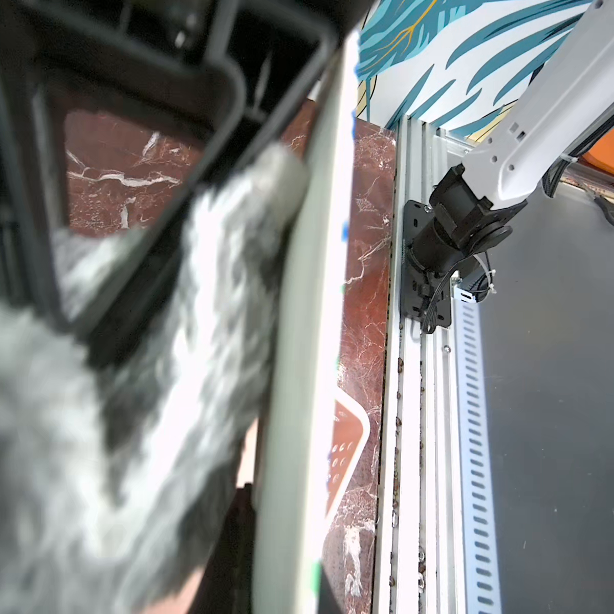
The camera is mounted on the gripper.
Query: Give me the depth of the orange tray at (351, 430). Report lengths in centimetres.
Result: 31.8
